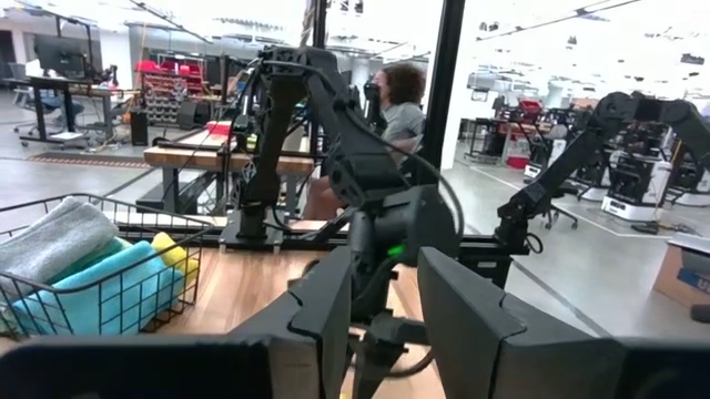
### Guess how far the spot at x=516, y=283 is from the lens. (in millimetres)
2753mm

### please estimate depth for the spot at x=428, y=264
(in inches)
3.7in

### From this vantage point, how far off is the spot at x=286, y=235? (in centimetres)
80.5cm

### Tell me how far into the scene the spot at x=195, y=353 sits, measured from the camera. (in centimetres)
3.4cm

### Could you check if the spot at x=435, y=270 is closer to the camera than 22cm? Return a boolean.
true

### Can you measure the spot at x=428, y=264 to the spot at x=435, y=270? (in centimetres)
0.6cm

